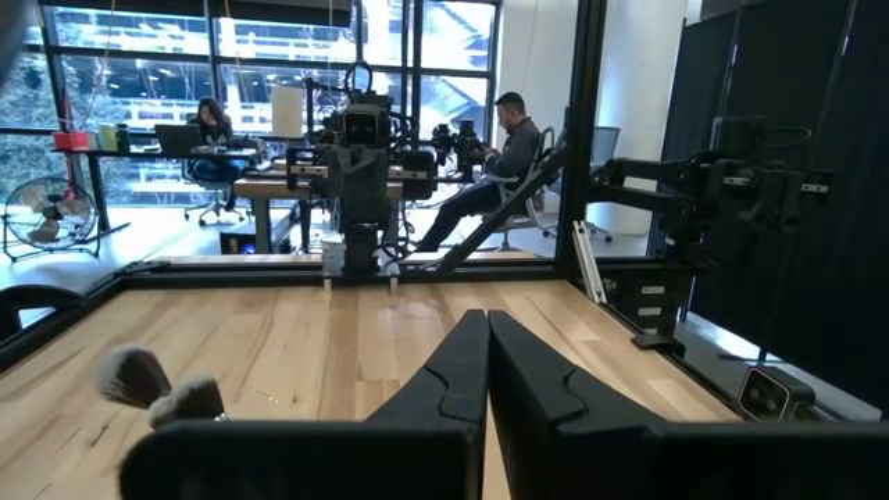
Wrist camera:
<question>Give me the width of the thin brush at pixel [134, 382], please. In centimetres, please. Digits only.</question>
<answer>3.9</answer>
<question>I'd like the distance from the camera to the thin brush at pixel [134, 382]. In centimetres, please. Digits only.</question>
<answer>25.4</answer>
